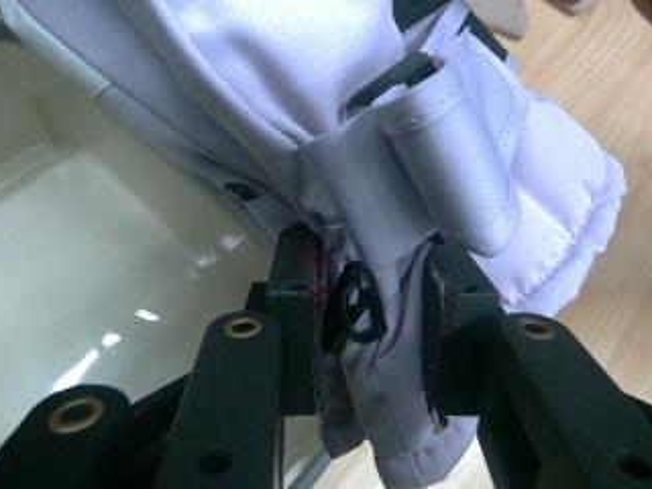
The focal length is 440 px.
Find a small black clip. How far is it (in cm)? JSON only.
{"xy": [353, 296], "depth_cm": 9.0}
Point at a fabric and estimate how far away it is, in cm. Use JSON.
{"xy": [461, 161], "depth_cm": 6.9}
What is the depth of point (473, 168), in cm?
7.0
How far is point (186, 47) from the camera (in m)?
0.076
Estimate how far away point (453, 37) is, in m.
0.094
